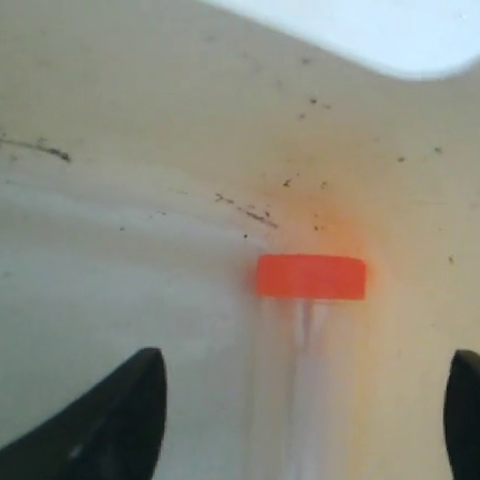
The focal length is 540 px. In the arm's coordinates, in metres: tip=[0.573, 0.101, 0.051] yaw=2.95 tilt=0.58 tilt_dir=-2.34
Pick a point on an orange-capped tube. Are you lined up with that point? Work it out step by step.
Orange-capped tube: pixel (306, 326)
Spot straight below the gripper: (254, 365)
Gap right in the picture: about 0.016 m
Gap up in the picture: about 0.012 m
Picture right, in the arm's axes = (cos(yaw), sin(yaw)) = (cos(2.95), sin(2.95)) = (-0.982, 0.190)
Picture up, in the arm's axes = (-sin(yaw), cos(yaw)) = (-0.190, -0.982)
Move = gap right * picture right + gap up * picture up = 0.016 * (-0.982, 0.190) + 0.012 * (-0.190, -0.982) = (-0.018, -0.009) m
Target = tip + move = (0.573, 0.101) + (-0.018, -0.009) = (0.555, 0.092) m
Length of the move = sqrt((-0.018)^2 + (-0.009)^2) = 0.02012 m
Lined up (within 0.02 m)? 0.02012 >= 0.02, so no
